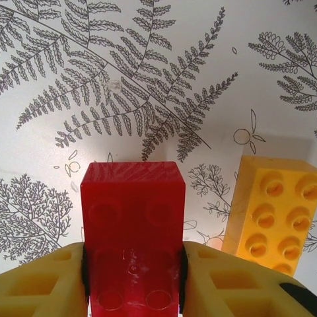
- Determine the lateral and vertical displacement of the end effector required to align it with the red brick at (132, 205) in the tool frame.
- 0.0 in left, 0.9 in up.
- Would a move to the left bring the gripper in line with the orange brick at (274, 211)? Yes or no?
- No.
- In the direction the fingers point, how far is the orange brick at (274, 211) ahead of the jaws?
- 1.1 in.
